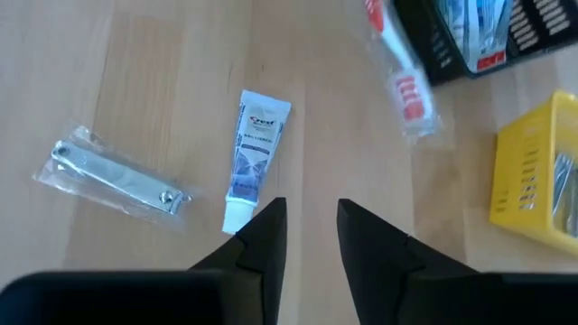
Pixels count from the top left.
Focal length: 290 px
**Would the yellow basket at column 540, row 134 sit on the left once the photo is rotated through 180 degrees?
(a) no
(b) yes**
(b) yes

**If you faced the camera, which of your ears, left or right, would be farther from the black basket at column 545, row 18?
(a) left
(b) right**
(b) right

